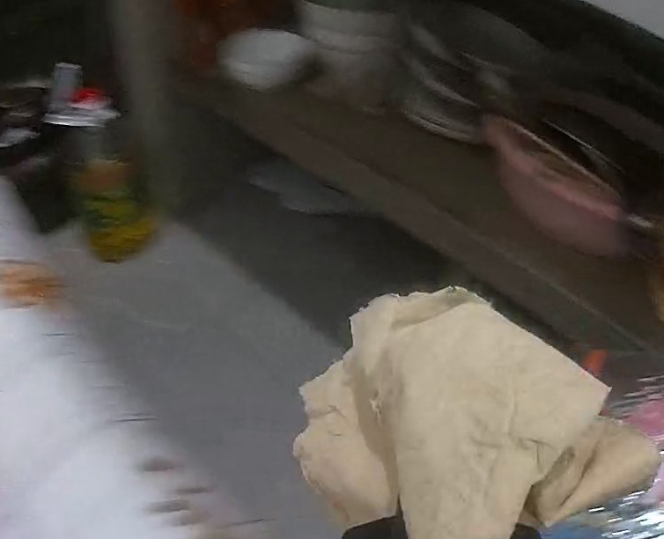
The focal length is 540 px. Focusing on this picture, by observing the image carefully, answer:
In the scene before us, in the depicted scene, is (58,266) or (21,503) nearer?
(21,503)

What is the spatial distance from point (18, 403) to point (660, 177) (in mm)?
651

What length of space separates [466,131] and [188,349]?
57.6cm

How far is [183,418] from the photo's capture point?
0.82m

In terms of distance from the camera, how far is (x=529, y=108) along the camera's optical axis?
1.943 feet

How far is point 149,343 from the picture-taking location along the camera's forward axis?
923 millimetres

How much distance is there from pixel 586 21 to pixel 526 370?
28.92 inches

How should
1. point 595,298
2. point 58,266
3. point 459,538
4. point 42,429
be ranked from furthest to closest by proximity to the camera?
point 58,266
point 595,298
point 42,429
point 459,538

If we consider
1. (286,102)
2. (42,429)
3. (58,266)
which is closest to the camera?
(42,429)

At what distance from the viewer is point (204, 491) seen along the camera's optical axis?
0.29 m

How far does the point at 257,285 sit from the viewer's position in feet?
3.33

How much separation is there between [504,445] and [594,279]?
51.5cm

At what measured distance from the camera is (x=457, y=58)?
0.58 m

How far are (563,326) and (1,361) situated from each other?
1.761 ft

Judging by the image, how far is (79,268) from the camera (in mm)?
1051

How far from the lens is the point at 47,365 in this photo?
13.07 inches

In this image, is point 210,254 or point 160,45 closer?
point 160,45

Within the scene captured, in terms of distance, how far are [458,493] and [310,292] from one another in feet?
3.02

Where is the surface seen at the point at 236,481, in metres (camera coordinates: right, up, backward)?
(-0.151, -0.304, -0.749)

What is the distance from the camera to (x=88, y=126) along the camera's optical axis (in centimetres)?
87.9

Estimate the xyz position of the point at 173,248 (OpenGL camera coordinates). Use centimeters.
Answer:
(-32.9, 4.9, -108.5)

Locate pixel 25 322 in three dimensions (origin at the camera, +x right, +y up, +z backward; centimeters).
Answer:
(-23.2, -3.0, -35.7)

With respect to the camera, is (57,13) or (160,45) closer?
(160,45)
